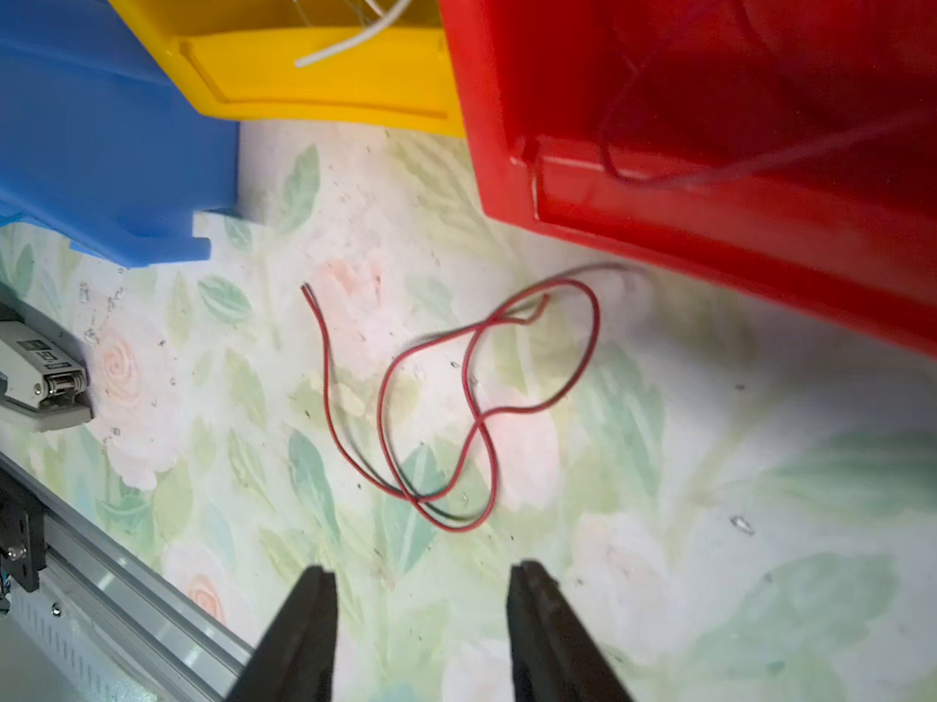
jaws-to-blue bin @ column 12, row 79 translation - Left 10.8cm, up 7.7cm, forward 8.2cm
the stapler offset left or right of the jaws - Left 22.9cm
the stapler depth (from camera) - 29.4cm
